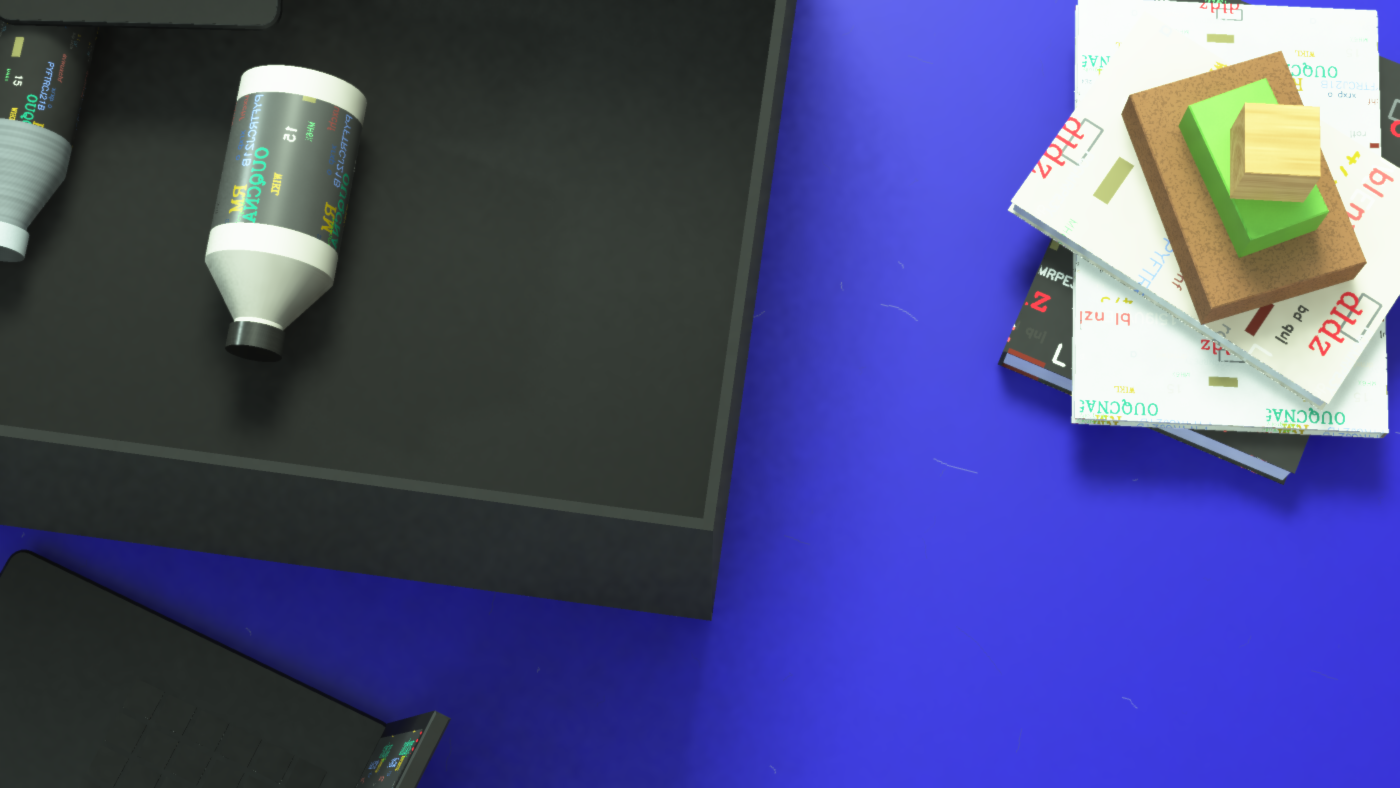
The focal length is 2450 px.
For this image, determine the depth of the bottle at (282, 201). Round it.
The distance from the camera to the bottle at (282, 201) is 4 feet.
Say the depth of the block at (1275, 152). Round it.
In camera coordinates, the block at (1275, 152) has a depth of 4 feet.
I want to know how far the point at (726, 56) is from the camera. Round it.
The point at (726, 56) is at a depth of 5 feet.
